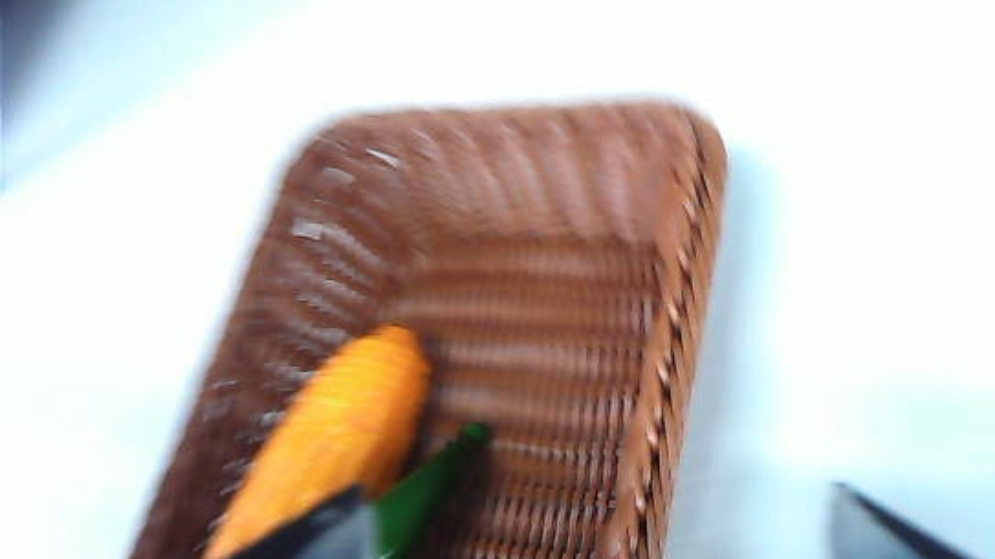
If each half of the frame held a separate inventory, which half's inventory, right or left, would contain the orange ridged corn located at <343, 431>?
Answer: left
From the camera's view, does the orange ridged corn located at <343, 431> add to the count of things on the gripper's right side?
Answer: no
